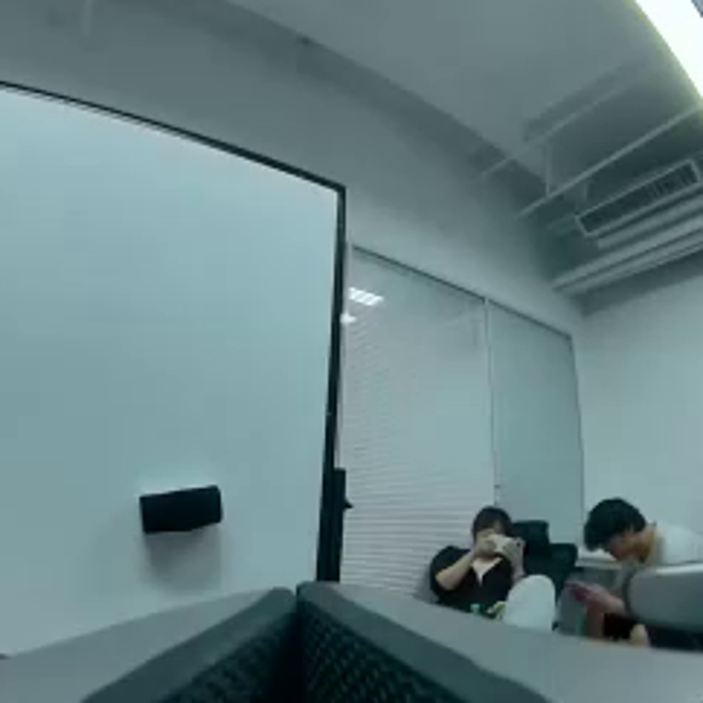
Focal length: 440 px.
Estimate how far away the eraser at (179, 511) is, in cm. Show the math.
Physical size ≈ 10.7 cm
Endpoints: (141, 517), (222, 505)
Size in pixels = √((222 - 141)² + (517 - 505)²) = 82 px
Depth = focal length · physical size / size in pixels = 440 · 10.7 / 82 = 57.4 cm
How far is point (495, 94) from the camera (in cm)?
244.4
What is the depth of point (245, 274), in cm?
71.8
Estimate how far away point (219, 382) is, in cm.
65.3
